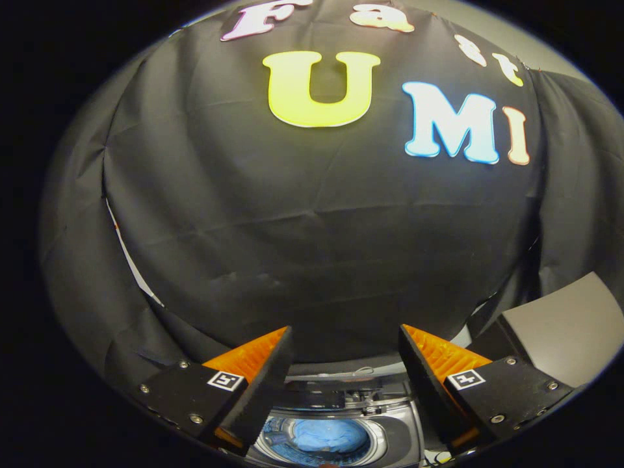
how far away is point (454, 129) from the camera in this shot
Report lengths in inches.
19.5in
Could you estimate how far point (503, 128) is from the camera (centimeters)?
45.4cm
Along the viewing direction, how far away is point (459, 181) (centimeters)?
56.7cm
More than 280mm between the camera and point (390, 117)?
yes
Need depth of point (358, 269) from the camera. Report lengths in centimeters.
66.8cm
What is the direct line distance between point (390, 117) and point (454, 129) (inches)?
8.9in
